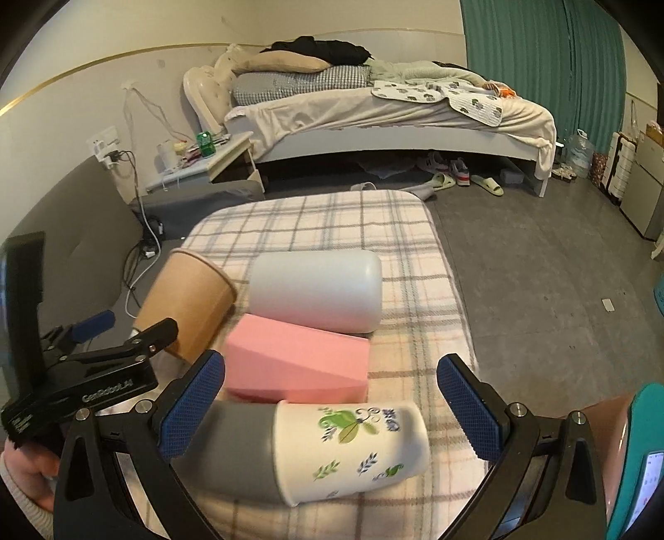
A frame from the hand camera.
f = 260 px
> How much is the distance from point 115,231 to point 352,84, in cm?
Roughly 135.6 centimetres.
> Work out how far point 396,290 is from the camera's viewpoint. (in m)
Roughly 0.253 metres.
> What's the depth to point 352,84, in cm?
Roughly 112.5 centimetres.
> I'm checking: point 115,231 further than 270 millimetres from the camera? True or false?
True.
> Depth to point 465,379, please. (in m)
Roughly 0.082 metres.
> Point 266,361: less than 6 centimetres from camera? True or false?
False.
